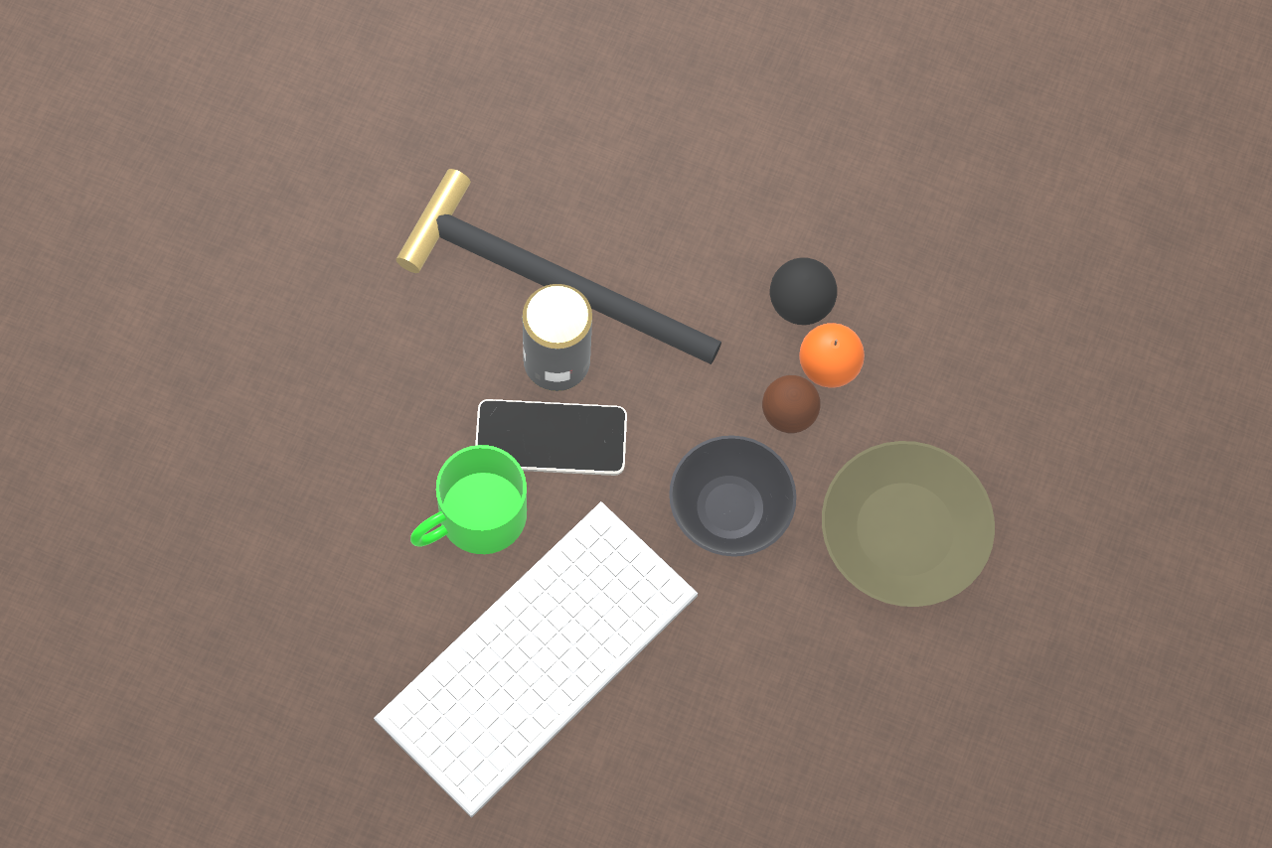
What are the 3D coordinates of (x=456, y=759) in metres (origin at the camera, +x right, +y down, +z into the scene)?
(-0.166, 0.311, 2.223)

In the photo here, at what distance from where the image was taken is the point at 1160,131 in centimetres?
248.8

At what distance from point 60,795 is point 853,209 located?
96.7 cm

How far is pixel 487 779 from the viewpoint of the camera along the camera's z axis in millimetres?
2214

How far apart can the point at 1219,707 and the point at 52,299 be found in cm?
120.4

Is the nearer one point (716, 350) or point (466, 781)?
point (466, 781)

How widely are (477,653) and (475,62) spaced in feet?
2.085

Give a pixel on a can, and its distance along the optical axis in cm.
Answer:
[556, 337], 225.4 cm

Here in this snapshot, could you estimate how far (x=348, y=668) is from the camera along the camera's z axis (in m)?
2.263

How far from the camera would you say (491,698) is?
2244 millimetres

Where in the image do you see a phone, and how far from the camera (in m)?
(556, 435), 2.341 m

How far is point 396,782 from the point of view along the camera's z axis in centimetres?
222.8

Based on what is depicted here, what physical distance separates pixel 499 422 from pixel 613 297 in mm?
169

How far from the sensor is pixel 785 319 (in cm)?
237.2

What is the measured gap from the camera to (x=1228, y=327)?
241.5 cm

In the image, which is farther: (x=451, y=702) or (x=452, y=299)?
(x=452, y=299)

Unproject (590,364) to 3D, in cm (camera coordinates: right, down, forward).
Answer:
(-4.5, -5.9, 237.6)

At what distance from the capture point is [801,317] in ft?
7.728
